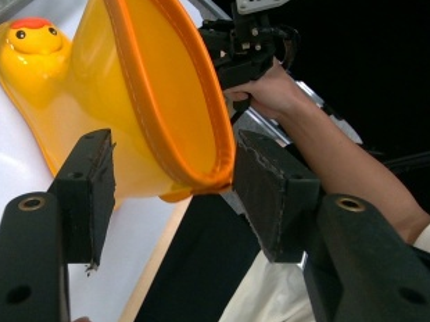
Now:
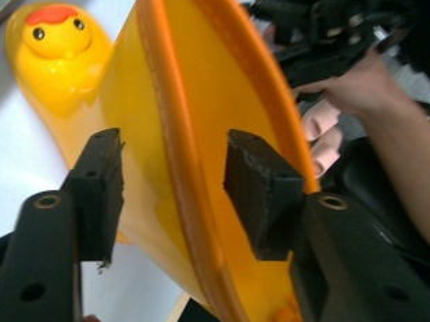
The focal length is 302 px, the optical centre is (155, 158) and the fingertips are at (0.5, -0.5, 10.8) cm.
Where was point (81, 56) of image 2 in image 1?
[54, 54]
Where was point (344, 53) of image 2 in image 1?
[254, 60]
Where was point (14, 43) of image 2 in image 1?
out of view
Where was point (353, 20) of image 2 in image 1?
[253, 31]
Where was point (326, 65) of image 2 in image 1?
[244, 70]
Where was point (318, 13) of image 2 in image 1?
[234, 35]
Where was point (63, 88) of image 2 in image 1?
[39, 78]
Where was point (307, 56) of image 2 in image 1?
[229, 63]
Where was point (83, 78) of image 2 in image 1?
[57, 70]
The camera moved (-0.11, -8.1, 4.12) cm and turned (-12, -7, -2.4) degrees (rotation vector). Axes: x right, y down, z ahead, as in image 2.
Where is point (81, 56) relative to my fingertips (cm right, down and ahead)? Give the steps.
Same point in image 1: (54, 54)
Lens distortion: small
With the camera's turn undone = (54, 54) rotated by (12, 7, 2.4) degrees = (92, -22)
Parallax in y = -22 - 56 = -78 px
Pixels from centre = -22 - 158 = -180 px
Depth = (focal length * move down - pixels from centre * move ahead) / parallax = (302 * (-8.1) - (-180) * 4.12) / (-78) = (-2446.2 - (-741.6)) / (-78) = -1704.6 / (-78) = 21.9 cm
Right of the camera = (x - centre x) * depth / focal length = (81 - 155) * 21.9 / 302 = -5.4 cm
Down from the camera = (y - centre y) * depth / focal length = (56 - 158) * 21.9 / 302 = -7.4 cm
Offset = (right, down, depth) - fingertips = (-5.4, -7.4, 21.9) - (0.5, -0.5, 10.8) = (-5.9, -6.9, 11.1) cm
Between the fingers? no
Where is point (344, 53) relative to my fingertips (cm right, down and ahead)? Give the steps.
Same point in image 1: (254, 60)
Lens distortion: small
With the camera's turn undone = (254, 60) rotated by (12, 7, 2.4) degrees = (316, -18)
Parallax in y = -18 - 53 = -71 px
Pixels from centre = -18 - 158 = -176 px
Depth = (focal length * move down - pixels from centre * move ahead) / parallax = (302 * (-8.1) - (-176) * 4.12) / (-71) = (-2446.2 - (-725.12)) / (-71) = -1721.08 / (-71) = 24.2 cm
Right of the camera: about 15.3 cm
Down from the camera: about -8.5 cm
Offset = (right, down, depth) - fingertips = (15.3, -8.5, 24.2) - (0.5, -0.5, 10.8) = (14.8, -8.0, 13.4) cm
Between the fingers? no
